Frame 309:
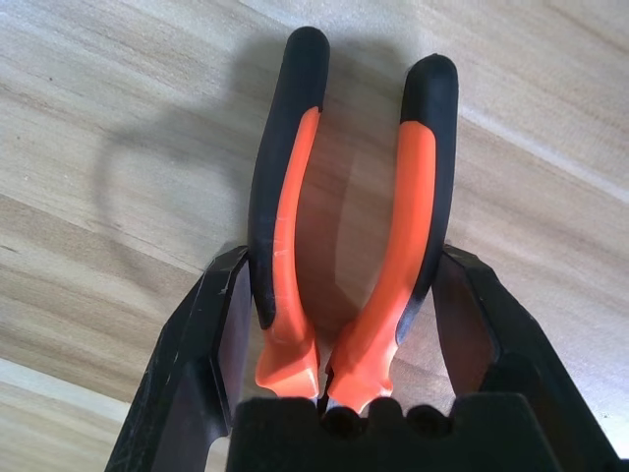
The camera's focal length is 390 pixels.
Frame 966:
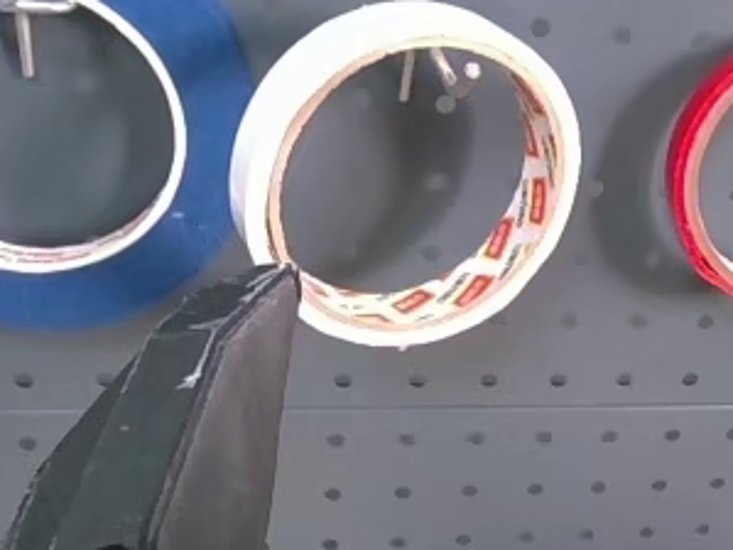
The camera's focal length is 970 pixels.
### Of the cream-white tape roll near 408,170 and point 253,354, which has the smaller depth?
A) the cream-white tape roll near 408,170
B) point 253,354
B

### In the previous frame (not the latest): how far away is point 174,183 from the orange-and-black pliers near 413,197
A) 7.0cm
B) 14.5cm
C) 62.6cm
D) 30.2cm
A

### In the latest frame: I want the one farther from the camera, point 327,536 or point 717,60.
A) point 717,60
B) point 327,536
B

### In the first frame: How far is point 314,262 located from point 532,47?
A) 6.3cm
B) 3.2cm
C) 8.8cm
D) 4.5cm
C

